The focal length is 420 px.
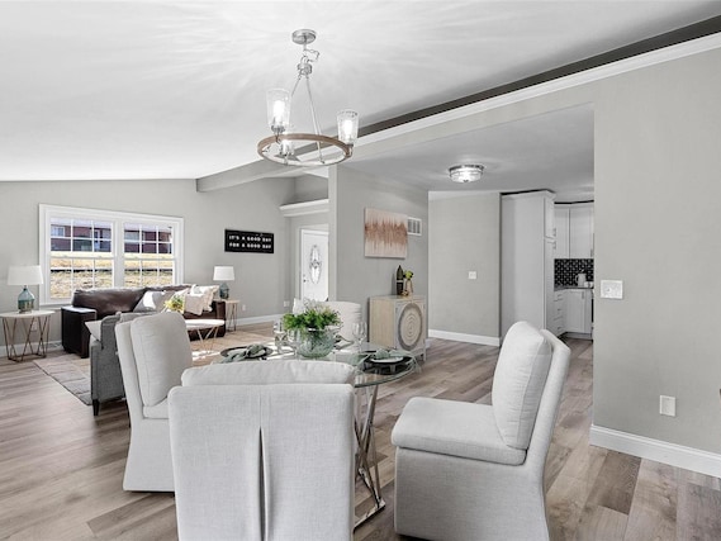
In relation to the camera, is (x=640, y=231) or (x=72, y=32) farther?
(x=640, y=231)

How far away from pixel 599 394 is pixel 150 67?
358cm

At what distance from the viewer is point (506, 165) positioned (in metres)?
4.71

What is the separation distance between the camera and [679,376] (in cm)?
259

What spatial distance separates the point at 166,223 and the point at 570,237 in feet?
22.9

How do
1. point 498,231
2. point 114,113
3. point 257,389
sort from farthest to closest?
point 498,231
point 114,113
point 257,389

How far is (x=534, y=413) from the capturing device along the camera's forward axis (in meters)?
1.76

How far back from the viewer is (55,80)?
2.50 m

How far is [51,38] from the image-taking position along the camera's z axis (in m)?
2.03

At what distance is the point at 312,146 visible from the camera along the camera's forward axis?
4.81 m

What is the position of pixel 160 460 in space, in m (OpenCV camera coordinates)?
(-1.05, 1.00, 2.16)

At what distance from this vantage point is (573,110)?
121 inches

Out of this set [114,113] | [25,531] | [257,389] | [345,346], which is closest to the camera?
[257,389]

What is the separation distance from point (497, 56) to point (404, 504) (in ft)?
8.73

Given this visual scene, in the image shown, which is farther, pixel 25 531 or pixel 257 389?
pixel 25 531

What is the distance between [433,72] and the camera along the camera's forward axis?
116 inches

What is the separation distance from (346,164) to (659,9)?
116 inches

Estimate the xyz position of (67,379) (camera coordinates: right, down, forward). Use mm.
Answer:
(-3062, 1139, 4274)

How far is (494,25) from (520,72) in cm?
77

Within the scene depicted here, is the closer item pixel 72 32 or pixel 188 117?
pixel 72 32

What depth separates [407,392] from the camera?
3995 mm

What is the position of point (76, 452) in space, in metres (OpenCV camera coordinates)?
(-1.84, 1.18, 2.65)

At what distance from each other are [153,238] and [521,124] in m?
6.13
